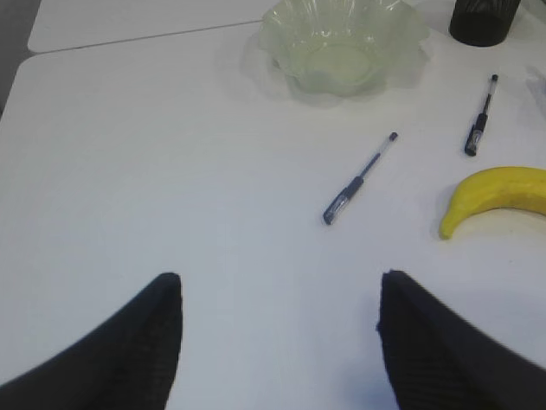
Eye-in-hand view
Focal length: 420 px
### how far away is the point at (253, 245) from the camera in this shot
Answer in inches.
16.7

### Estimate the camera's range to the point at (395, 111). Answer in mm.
524

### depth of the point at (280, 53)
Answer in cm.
52.9

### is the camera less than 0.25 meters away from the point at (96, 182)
No

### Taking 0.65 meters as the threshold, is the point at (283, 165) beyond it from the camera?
No

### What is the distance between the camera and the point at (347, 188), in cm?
44.9

